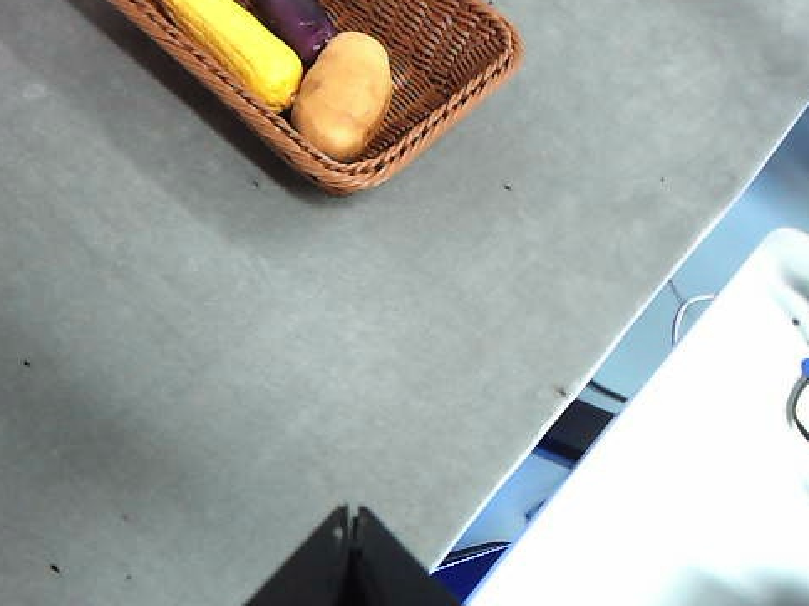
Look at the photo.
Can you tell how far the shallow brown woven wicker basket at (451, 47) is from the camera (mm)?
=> 549 mm
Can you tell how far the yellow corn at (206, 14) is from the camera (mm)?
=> 495 mm
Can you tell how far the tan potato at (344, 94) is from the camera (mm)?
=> 485 mm
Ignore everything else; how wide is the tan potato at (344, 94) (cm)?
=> 5.6 cm
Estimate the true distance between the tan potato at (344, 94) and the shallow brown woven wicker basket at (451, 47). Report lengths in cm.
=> 11.5 cm
